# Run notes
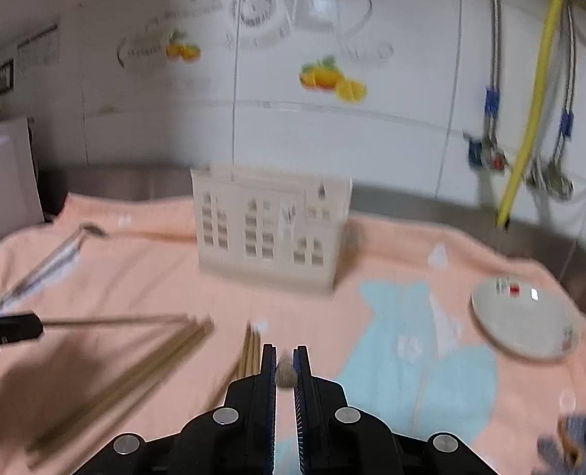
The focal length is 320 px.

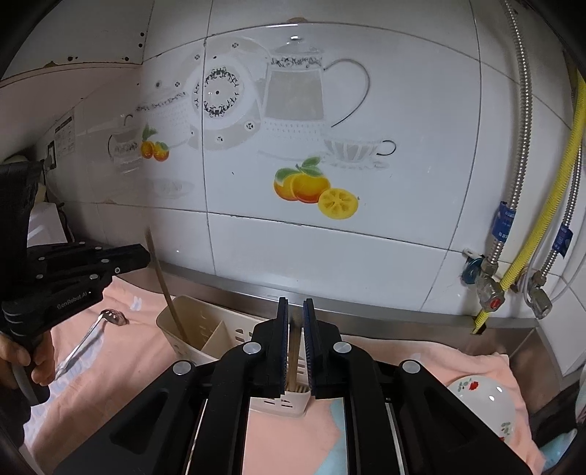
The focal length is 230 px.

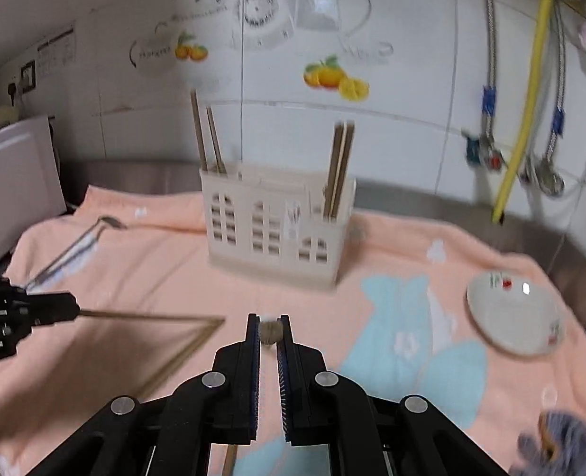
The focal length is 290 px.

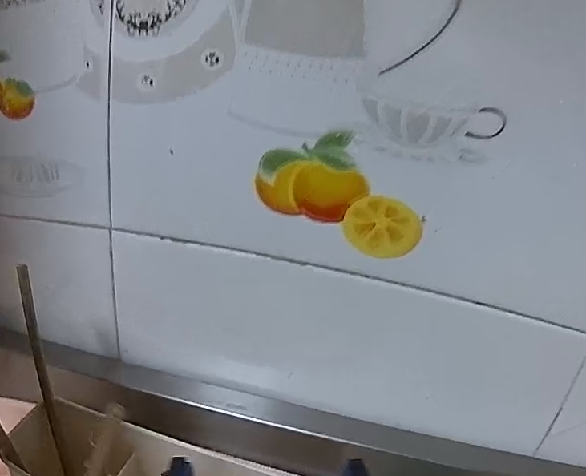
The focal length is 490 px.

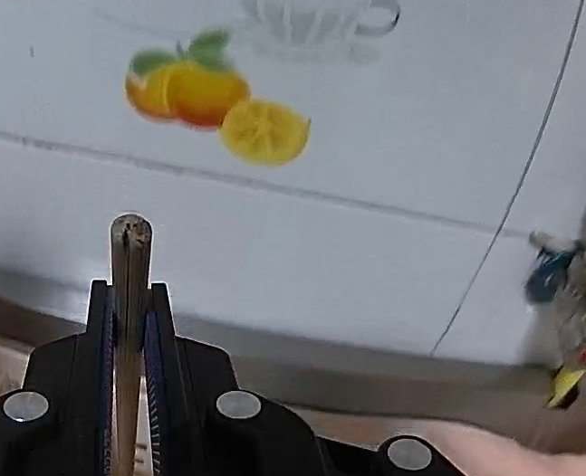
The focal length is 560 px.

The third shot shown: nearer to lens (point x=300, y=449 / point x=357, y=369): point x=300, y=449
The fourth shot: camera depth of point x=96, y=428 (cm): 26.9
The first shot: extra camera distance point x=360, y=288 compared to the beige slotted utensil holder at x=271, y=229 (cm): 5.7
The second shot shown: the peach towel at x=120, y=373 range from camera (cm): 26.1
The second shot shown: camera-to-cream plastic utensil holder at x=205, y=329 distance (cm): 27.6
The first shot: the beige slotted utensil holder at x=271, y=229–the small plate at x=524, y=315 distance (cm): 38.8
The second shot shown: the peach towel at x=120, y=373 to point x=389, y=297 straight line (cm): 46.2
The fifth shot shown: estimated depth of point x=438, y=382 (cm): 37.9
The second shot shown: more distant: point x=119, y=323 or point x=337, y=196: point x=119, y=323
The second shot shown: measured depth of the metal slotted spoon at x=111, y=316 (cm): 33.3
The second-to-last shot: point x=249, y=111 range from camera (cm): 27.4
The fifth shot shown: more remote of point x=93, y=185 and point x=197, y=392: point x=93, y=185
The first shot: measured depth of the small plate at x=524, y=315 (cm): 37.0
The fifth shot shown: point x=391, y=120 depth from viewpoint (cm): 28.6
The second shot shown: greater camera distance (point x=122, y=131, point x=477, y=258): point x=122, y=131
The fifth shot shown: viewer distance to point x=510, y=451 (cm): 40.1
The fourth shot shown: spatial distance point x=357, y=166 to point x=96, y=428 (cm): 22.0
